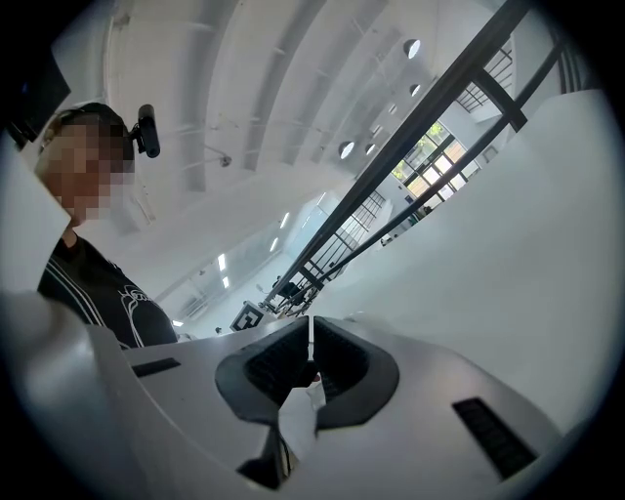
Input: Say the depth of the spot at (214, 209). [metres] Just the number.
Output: 2.85
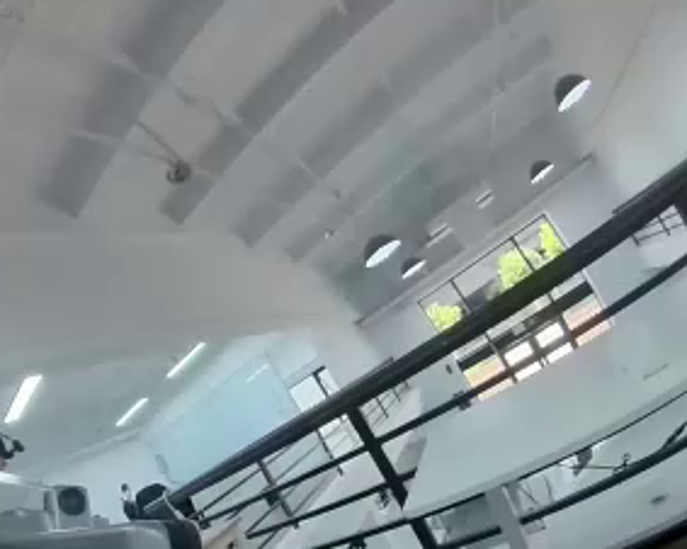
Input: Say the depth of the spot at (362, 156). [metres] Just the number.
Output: 5.72
